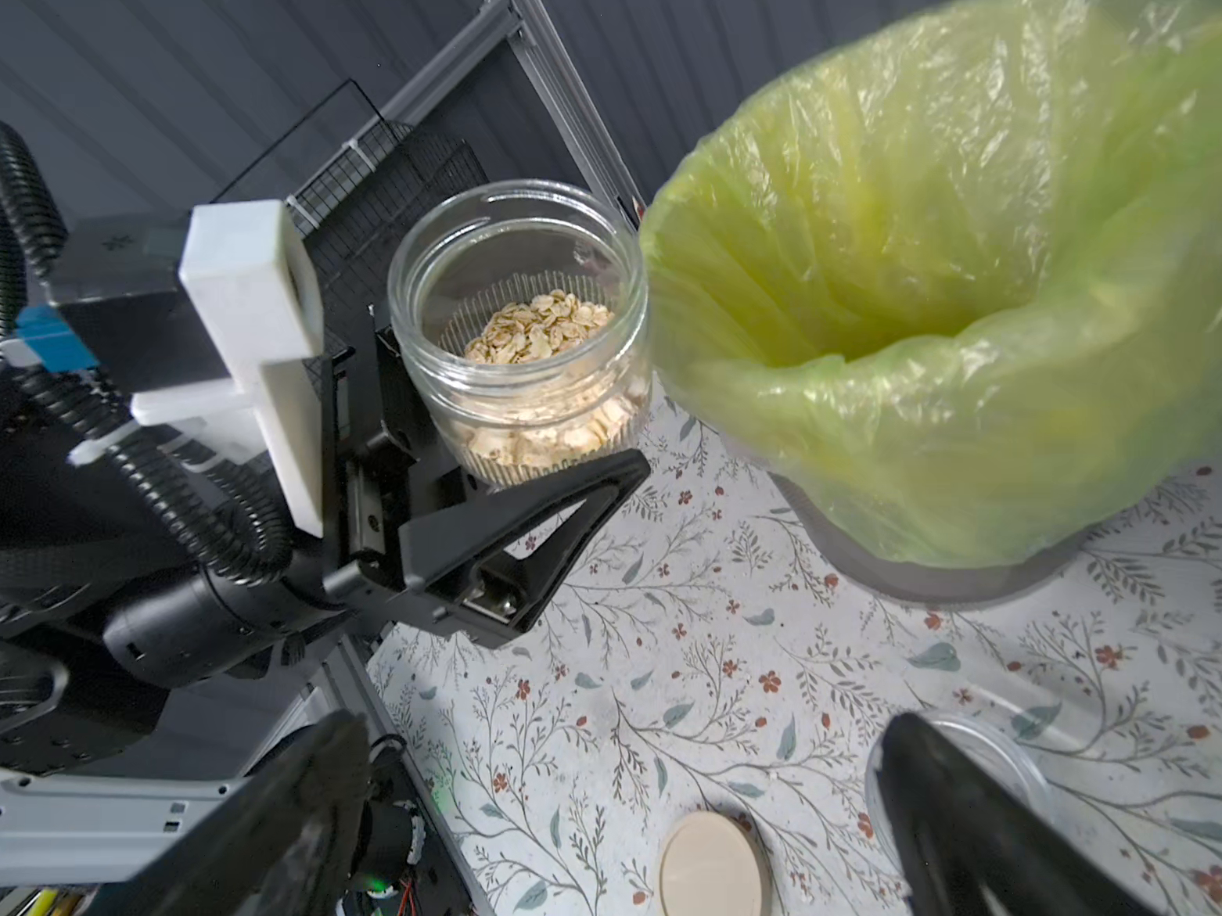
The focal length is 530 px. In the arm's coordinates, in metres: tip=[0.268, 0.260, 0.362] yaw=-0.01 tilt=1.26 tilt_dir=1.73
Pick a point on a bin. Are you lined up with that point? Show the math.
Bin: at (918, 554)
Where the gripper would land if lowered straight down: (907, 910)
Error right in the image ≈ 0.066 m
Error up in the image ≈ 0.103 m
Image right, in the arm's axes = (cos(yaw), sin(yaw)) = (cos(-0.01), sin(-0.01)) = (1.000, -0.010)
Image up, in the arm's axes = (-sin(yaw), cos(yaw)) = (0.010, 1.000)
Move = error right * image right + error up * image up = 0.066 * (1.000, -0.010) + 0.103 * (0.010, 1.000) = (0.067, 0.102) m
Target = tip + move = (0.268, 0.260) + (0.067, 0.102) = (0.335, 0.362) m
Distance to move = sqrt(0.067^2 + 0.102^2) = 0.122 m
Lined up (within 0.02 m)? 0.122 >= 0.02, so no
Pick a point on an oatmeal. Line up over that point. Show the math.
Oatmeal: at (542, 323)
Where the gripper would land if lowered straight down: (907, 910)
Error right in the image ≈ -0.024 m
Error up in the image ≈ 0.117 m
Image right, in the arm's axes = (cos(yaw), sin(yaw)) = (cos(-0.01), sin(-0.01)) = (1.000, -0.010)
Image up, in the arm's axes = (-sin(yaw), cos(yaw)) = (0.010, 1.000)
Move = error right * image right + error up * image up = -0.024 * (1.000, -0.010) + 0.117 * (0.010, 1.000) = (-0.023, 0.117) m
Target = tip + move = (0.268, 0.260) + (-0.023, 0.117) = (0.245, 0.377) m
Distance to move = sqrt((-0.023)^2 + 0.117^2) = 0.119 m
Lined up already (within 0.02 m)? 0.119 >= 0.02, so no
